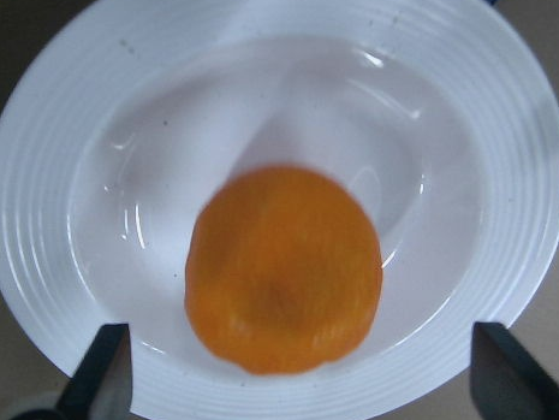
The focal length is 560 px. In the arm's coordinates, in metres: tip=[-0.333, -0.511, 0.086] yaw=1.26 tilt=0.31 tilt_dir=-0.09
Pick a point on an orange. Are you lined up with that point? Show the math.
Orange: pixel (285, 267)
Where the gripper would land: (277, 245)
Offset right in the image ≈ 0.002 m
Offset up in the image ≈ -0.007 m
Image right, in the arm's axes = (cos(yaw), sin(yaw)) = (cos(1.26), sin(1.26)) = (0.306, 0.952)
Image up, in the arm's axes = (-sin(yaw), cos(yaw)) = (-0.952, 0.306)
Move = offset right × image right + offset up × image up = 0.002 × (0.306, 0.952) + (-0.007) × (-0.952, 0.306) = (0.007, 0.000) m
New position = tip + move = (-0.333, -0.511) + (0.007, 0.000) = (-0.326, -0.511) m
Distance to move = √(0.007² + 0.000²) = 0.007 m
Lined up (within 0.02 m)? 0.007 < 0.02, so yes
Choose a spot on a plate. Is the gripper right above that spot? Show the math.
Plate: pixel (338, 58)
Where the gripper would land: (277, 245)
Offset right in the image ≈ 0.024 m
Offset up in the image ≈ 0.062 m
Image right, in the arm's axes = (cos(yaw), sin(yaw)) = (cos(1.26), sin(1.26)) = (0.306, 0.952)
Image up, in the arm's axes = (-sin(yaw), cos(yaw)) = (-0.952, 0.306)
Move = offset right × image right + offset up × image up = 0.024 × (0.306, 0.952) + 0.062 × (-0.952, 0.306) = (-0.052, 0.042) m
New position = tip + move = (-0.333, -0.511) + (-0.052, 0.042) = (-0.385, -0.469) m
Distance to move = √((-0.052)² + 0.042²) = 0.067 m
Lined up (within 0.02 m)? 0.067 ≥ 0.02, so no
